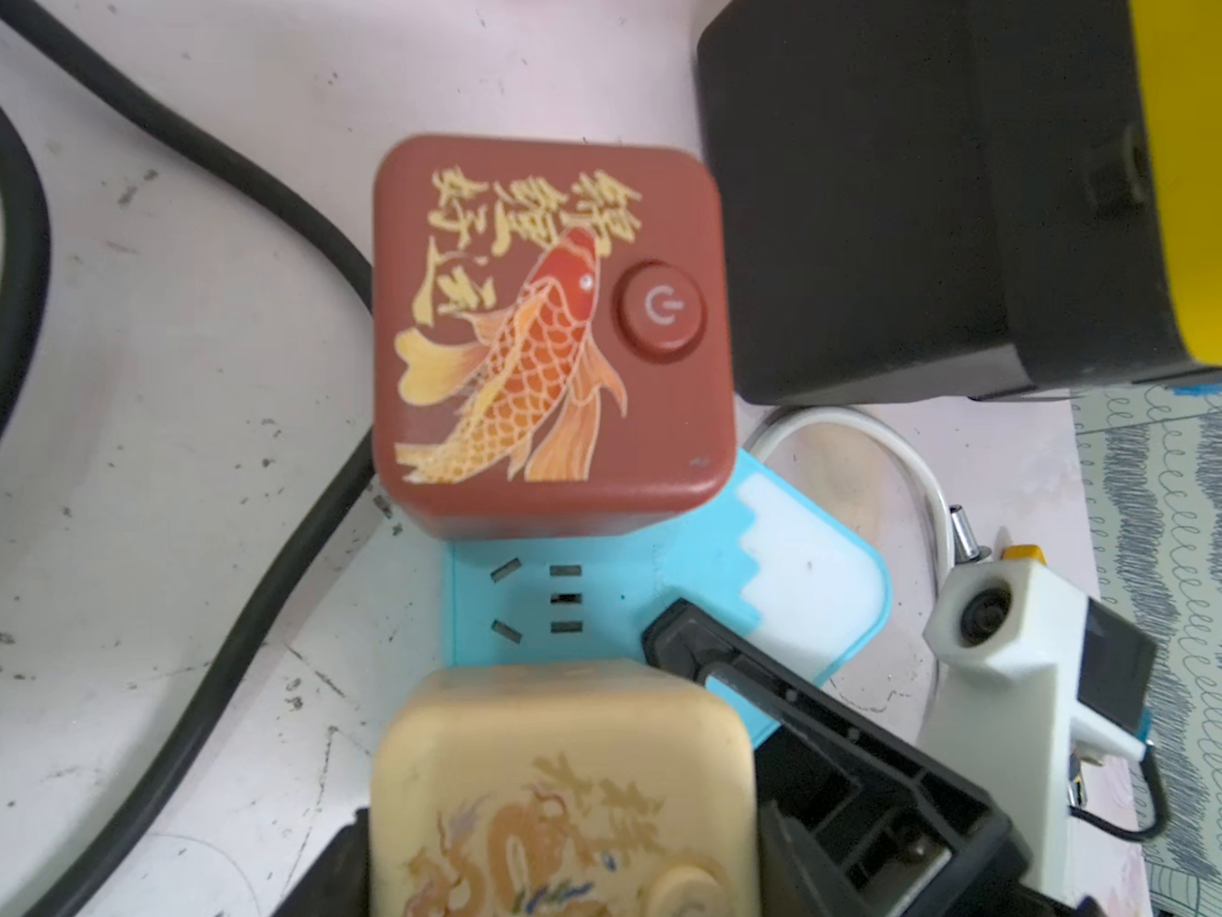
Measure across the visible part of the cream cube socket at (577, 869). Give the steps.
Real size ≈ 5.4 cm
Opposite edges: (371, 869), (758, 869)
Size in the image = 758 - 371 = 387 px
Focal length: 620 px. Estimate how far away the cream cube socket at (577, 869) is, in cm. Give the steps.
Distance = focal length × real size / size in the image = 620 × 5.4 / 387 = 8.7 cm
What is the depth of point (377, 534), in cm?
16.5
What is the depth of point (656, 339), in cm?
9.5
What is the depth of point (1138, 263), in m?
0.13
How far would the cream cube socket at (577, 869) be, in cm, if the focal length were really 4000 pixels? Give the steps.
Distance = focal length × real size / size in the image = 4000 × 5.4 / 387 = 55.8 cm
